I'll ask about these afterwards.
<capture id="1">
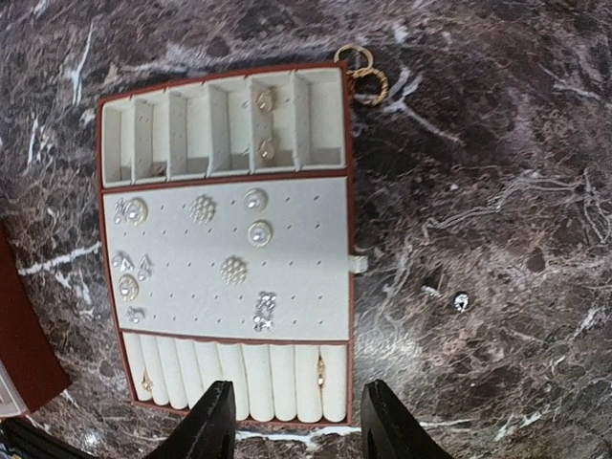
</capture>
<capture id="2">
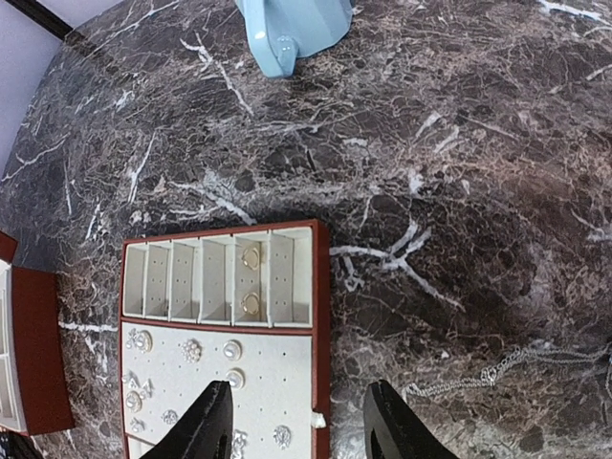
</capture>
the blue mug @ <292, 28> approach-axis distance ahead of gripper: 178 mm
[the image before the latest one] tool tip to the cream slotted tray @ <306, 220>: 92 mm
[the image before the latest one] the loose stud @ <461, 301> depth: 182 mm
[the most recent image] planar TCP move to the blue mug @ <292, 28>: left: 5 mm, up: 128 mm
